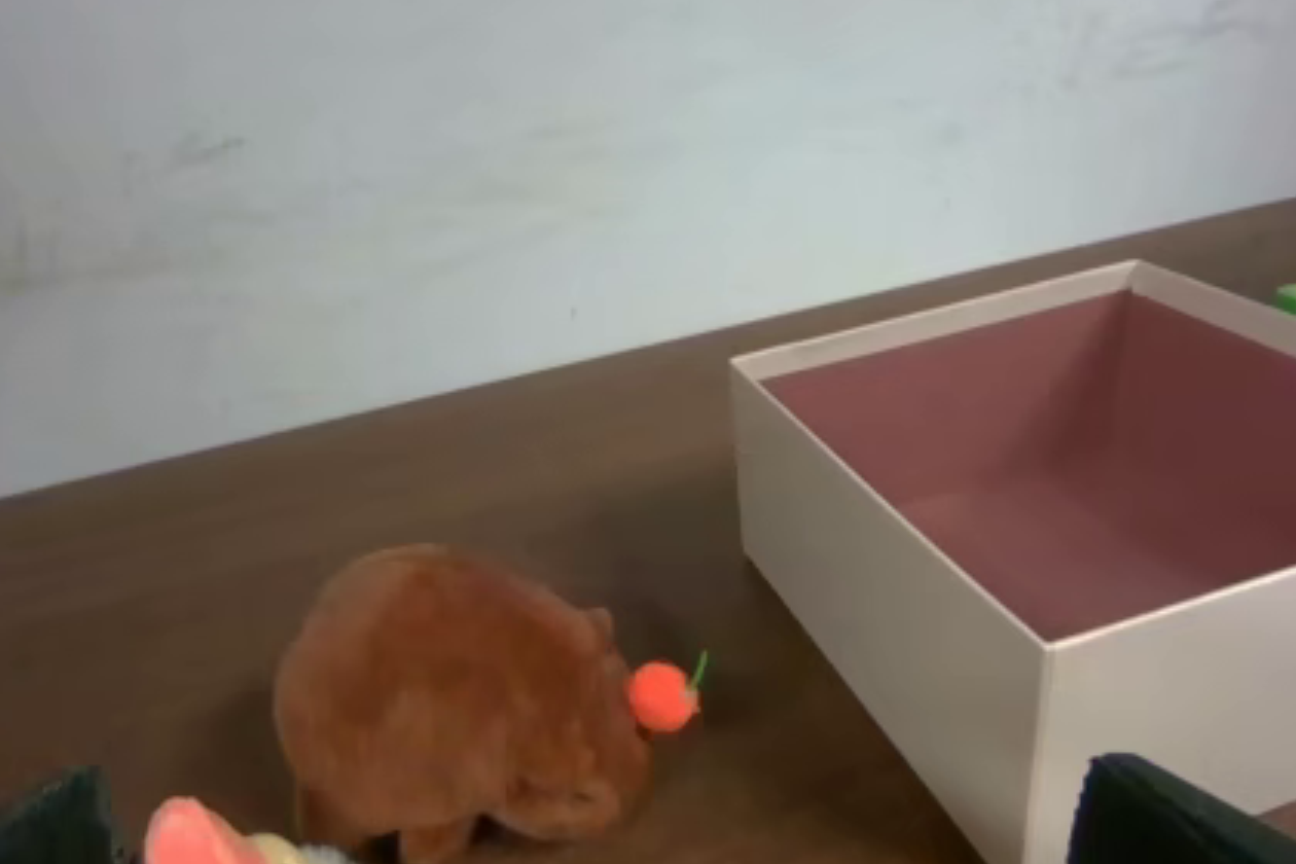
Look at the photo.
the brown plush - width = 10.4 cm
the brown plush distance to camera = 28.3 cm
